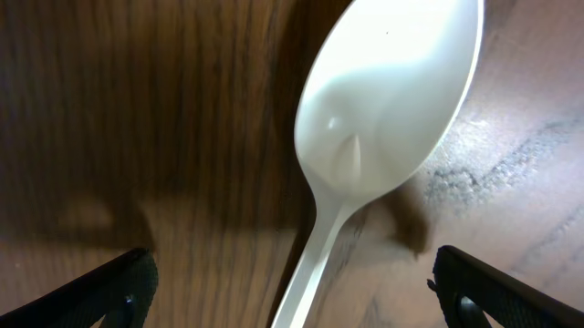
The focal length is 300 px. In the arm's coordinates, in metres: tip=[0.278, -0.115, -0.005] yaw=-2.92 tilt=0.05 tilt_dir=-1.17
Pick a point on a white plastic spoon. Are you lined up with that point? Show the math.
White plastic spoon: at (388, 82)
Going straight down, the gripper lands at: (289, 255)
Offset right in the image: about 0.026 m
Offset up in the image: about 0.059 m
Image right, in the arm's axes = (cos(yaw), sin(yaw)) = (cos(-2.92), sin(-2.92)) = (-0.976, -0.220)
Image up, in the arm's axes = (-sin(yaw), cos(yaw)) = (0.220, -0.976)
Move = offset right * image right + offset up * image up = 0.026 * (-0.976, -0.220) + 0.059 * (0.220, -0.976) = (-0.012, -0.063) m
New position = tip + move = (0.278, -0.115) + (-0.012, -0.063) = (0.266, -0.178) m
Length of the move = sqrt((-0.012)^2 + (-0.063)^2) = 0.064 m
Lined up (within 0.02 m)? 0.064 >= 0.02, so no
